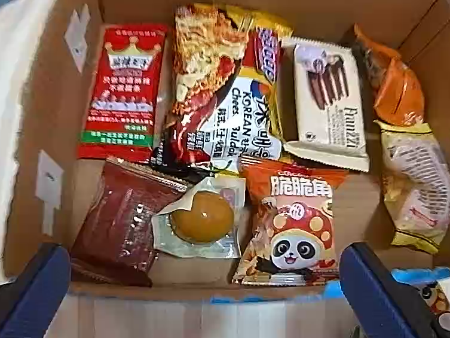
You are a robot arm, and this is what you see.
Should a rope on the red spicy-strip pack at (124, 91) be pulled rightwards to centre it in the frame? Yes.
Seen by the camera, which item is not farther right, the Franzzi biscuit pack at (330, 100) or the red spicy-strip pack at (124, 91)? The red spicy-strip pack.
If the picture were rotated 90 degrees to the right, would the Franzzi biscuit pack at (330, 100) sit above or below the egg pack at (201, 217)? Below.
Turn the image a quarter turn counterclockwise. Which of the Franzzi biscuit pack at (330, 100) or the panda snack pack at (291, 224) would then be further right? The panda snack pack.
